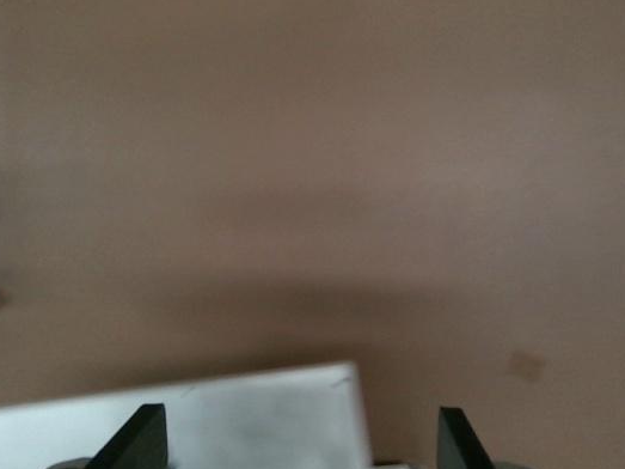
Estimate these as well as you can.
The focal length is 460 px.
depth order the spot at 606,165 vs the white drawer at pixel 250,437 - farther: spot at 606,165
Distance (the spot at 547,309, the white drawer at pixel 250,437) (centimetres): 29.8
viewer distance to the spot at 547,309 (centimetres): 41.2
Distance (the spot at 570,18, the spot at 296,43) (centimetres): 25.2
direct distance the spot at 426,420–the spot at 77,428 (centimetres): 30.2
